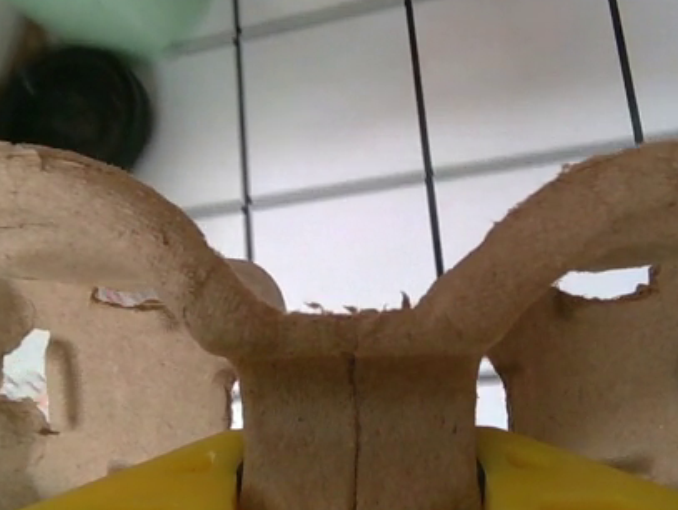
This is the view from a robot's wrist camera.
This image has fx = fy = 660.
which of the point at (393, 229) and the point at (65, 249) does the camera see from farther away
=> The point at (393, 229)
Which of the point at (497, 50) and the point at (378, 375) is the camera farther from?
=> The point at (497, 50)
Give me the depth of the point at (570, 29).
=> 12.5 inches
How much further away from here is the point at (668, 370) than the point at (510, 487)?
=> 1.1 inches
How long would a straight line from the point at (393, 229) to the point at (570, 29) be?
=> 5.2 inches
